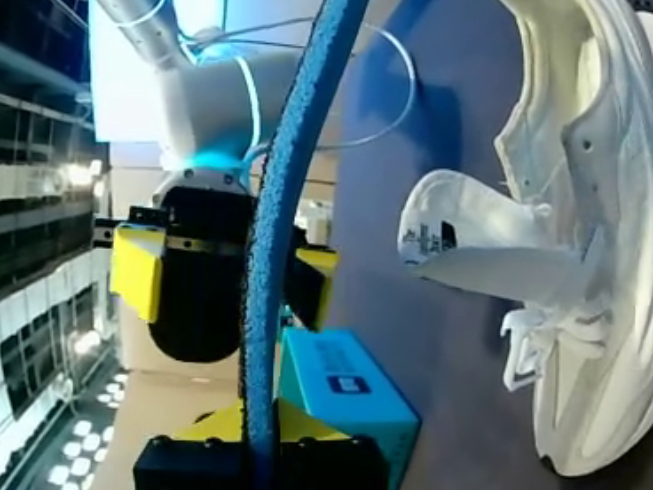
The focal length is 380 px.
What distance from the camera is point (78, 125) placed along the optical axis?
5485mm

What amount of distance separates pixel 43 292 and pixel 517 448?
6.480 meters

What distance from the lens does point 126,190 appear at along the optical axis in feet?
6.731

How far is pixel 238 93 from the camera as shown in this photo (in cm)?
32.2

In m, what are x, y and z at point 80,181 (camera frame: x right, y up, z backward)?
(-4.396, 1.202, -5.679)

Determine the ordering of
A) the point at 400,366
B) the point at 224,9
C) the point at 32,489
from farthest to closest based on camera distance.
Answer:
the point at 32,489 → the point at 224,9 → the point at 400,366

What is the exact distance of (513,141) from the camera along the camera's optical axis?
17.6 centimetres

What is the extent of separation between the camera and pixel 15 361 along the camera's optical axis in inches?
164.52

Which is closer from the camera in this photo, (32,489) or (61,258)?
(32,489)

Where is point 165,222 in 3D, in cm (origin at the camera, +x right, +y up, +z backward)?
(-8.8, 1.3, -19.4)

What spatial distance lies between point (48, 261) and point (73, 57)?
11.606 feet

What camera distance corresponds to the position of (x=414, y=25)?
0.534 meters

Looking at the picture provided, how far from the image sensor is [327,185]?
90.45 inches

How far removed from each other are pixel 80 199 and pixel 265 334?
23.714 feet

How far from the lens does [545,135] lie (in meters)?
0.182

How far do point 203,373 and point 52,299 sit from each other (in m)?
4.255

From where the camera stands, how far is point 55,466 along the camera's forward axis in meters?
4.190

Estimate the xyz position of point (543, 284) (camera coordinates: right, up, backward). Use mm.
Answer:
(89, -15, -133)

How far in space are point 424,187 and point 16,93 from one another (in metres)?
6.463

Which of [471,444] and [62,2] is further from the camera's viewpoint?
[62,2]

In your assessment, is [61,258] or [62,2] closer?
[62,2]

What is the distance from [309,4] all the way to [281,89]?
2.087 metres

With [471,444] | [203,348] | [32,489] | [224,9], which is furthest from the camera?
[32,489]
